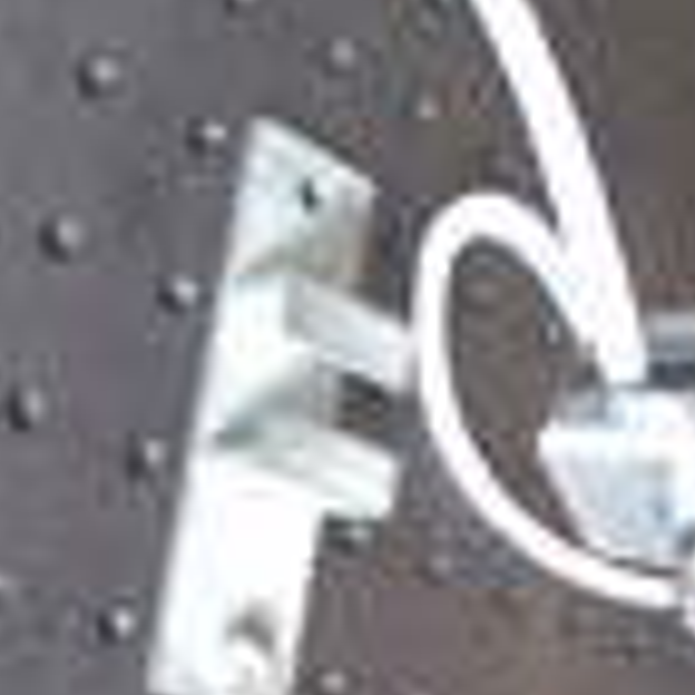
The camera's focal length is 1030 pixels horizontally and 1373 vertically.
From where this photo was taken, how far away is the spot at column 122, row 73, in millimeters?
196 mm

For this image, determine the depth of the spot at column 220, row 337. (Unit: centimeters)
20.4 cm

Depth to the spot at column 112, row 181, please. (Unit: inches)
7.6 in

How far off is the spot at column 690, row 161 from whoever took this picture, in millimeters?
296 mm

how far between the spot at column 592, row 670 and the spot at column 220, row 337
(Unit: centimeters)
12.7 cm

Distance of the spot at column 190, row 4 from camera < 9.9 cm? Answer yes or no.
No

